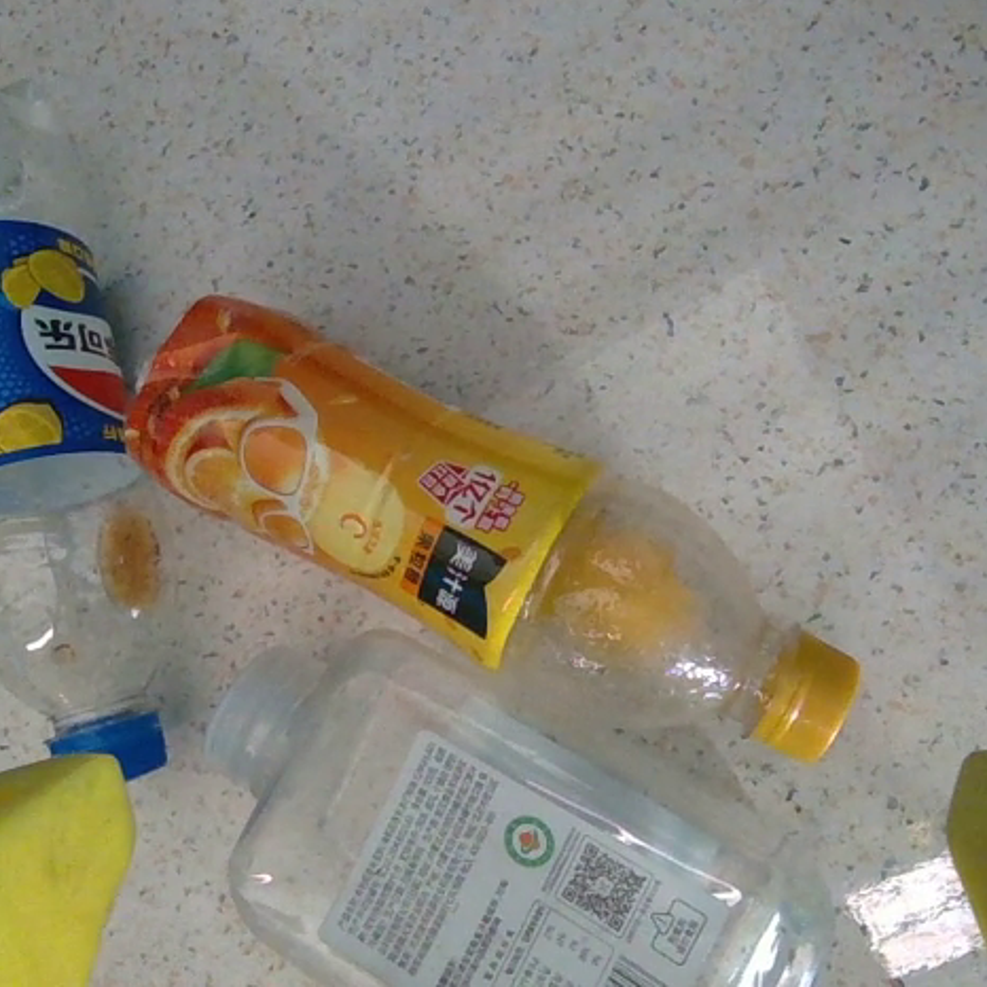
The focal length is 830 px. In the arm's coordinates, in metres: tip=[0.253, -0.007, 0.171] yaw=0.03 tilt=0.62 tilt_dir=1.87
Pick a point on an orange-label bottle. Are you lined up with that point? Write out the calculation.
Orange-label bottle: pixel (414, 532)
Spot straight below the gripper: (619, 694)
Error right in the image: about -0.049 m
Error up in the image: about 0.038 m
Image right, in the arm's axes = (cos(yaw), sin(yaw)) = (cos(0.03), sin(0.03)) = (1.000, 0.030)
Image up, in the arm's axes = (-sin(yaw), cos(yaw)) = (-0.030, 1.000)
Move = error right * image right + error up * image up = -0.049 * (1.000, 0.030) + 0.038 * (-0.030, 1.000) = (-0.050, 0.037) m
Target = tip + move = (0.253, -0.007) + (-0.050, 0.037) = (0.203, 0.030) m
Distance to move = sqrt((-0.050)^2 + 0.037^2) = 0.062 m
Lined up (within 0.02 m)? 0.062 >= 0.02, so no
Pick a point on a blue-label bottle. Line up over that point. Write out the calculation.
Blue-label bottle: pixel (3, 352)
Spot straight below the gripper: (619, 694)
Error right in the image: about -0.176 m
Error up in the image: about 0.094 m
Image right, in the arm's axes = (cos(yaw), sin(yaw)) = (cos(0.03), sin(0.03)) = (1.000, 0.030)
Image up, in the arm's axes = (-sin(yaw), cos(yaw)) = (-0.030, 1.000)
Move = error right * image right + error up * image up = -0.176 * (1.000, 0.030) + 0.094 * (-0.030, 1.000) = (-0.179, 0.089) m
Target = tip + move = (0.253, -0.007) + (-0.179, 0.089) = (0.074, 0.082) m
Distance to move = sqrt((-0.179)^2 + 0.089^2) = 0.200 m
Already lined up (within 0.02 m)? 0.200 >= 0.02, so no
